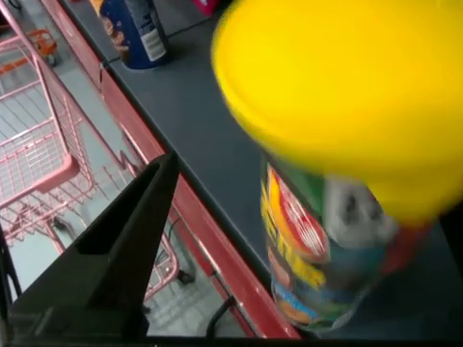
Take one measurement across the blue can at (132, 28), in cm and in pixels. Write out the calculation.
Real size ≈ 5.9 cm
Endpoints: (112, 39), (156, 16)
Size in pixels = √((156 - 112)² + (39 - 16)²) = 50 px
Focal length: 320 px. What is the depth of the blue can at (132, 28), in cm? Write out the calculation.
Distance = focal length · real size / size in pixels = 320 · 5.9 / 50 = 37.8 cm
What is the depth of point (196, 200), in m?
0.291
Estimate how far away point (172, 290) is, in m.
1.174
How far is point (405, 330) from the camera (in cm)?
22.0
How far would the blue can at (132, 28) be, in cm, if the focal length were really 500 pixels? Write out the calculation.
Distance = focal length · real size / size in pixels = 500 · 5.9 / 50 = 59.0 cm
